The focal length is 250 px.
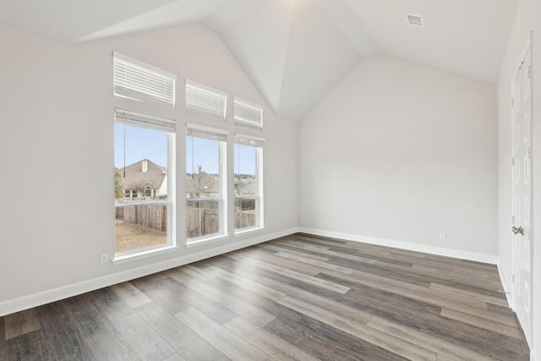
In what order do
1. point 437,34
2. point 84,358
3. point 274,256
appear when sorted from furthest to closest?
point 274,256, point 437,34, point 84,358

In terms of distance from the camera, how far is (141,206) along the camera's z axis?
3713 millimetres

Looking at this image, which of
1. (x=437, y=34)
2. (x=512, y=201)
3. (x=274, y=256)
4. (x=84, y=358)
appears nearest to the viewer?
(x=84, y=358)

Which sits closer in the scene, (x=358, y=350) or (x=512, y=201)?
(x=358, y=350)

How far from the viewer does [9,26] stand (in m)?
2.57

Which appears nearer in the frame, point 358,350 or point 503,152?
point 358,350

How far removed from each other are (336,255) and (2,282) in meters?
4.41

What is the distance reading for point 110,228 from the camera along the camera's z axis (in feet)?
10.8

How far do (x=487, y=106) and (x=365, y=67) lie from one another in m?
2.34

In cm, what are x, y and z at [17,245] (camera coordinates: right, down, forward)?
(-266, 68, 262)

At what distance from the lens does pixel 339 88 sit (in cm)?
581

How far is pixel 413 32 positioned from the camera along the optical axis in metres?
3.68

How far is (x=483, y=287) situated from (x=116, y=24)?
217 inches

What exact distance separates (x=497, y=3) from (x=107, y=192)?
4.77 metres

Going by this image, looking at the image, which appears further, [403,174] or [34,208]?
[403,174]

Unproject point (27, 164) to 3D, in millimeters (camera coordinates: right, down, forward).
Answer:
(-2611, -173, 2688)

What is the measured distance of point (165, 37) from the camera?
383 cm

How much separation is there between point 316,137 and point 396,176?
6.78 feet

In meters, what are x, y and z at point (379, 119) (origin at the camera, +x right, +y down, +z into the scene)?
(2.30, -1.28, 5.27)

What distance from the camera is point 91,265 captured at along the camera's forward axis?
313 cm

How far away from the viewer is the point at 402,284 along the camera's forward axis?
10.9ft

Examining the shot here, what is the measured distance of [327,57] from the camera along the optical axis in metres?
5.00

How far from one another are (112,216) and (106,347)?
5.57 feet
